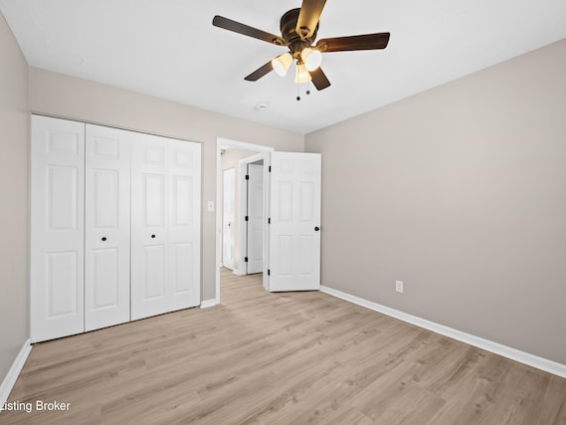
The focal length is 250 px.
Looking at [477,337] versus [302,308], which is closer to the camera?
[477,337]

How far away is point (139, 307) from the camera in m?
2.79

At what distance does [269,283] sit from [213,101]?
271 cm

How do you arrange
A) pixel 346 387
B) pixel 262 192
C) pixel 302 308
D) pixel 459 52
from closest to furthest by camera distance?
pixel 346 387 → pixel 459 52 → pixel 302 308 → pixel 262 192

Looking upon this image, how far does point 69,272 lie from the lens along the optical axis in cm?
240

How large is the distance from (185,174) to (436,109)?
2994mm

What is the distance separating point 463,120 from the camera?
251cm

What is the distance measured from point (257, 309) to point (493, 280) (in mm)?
2504

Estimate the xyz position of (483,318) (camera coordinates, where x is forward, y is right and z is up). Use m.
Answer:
(2.36, 1.88, -1.00)

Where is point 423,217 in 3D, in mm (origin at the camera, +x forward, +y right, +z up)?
(2809, 1571, -55)

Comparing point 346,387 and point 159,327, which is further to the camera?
point 159,327

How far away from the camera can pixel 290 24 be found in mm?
1620

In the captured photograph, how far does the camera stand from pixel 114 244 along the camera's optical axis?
2.65 m

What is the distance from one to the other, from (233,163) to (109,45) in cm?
324

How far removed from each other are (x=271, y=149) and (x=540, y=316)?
136 inches

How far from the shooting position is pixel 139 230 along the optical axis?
2.81 meters

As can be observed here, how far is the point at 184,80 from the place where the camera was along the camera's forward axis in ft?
8.30

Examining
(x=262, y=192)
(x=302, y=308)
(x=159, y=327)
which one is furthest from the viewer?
(x=262, y=192)

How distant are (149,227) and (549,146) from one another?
3.90 metres

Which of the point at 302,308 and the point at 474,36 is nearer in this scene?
the point at 474,36

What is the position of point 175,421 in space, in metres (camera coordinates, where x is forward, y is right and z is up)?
(1.46, -0.65, -1.26)

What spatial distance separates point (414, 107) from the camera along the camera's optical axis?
2.88 m

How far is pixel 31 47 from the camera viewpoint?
198 centimetres
